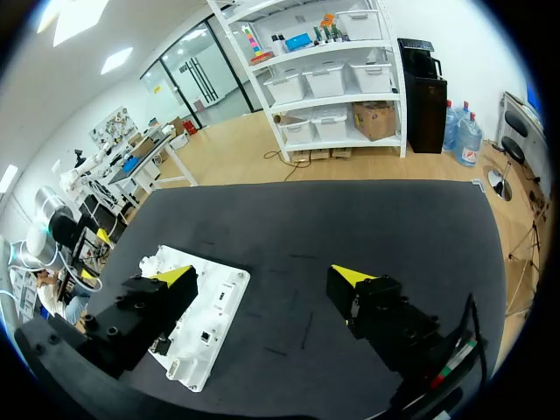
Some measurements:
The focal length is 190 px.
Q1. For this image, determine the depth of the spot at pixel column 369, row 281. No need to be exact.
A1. about 77 mm

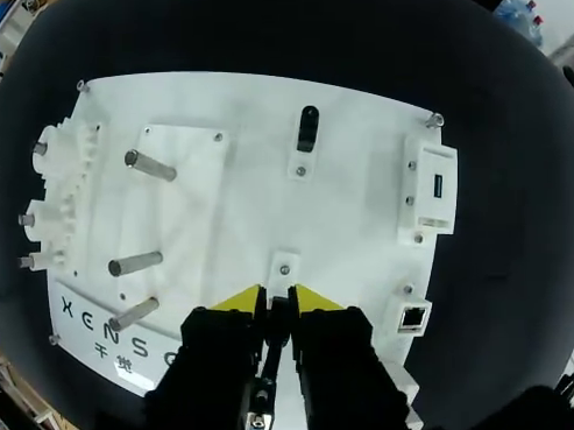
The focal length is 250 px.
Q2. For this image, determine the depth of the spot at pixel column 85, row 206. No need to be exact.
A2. about 135 mm

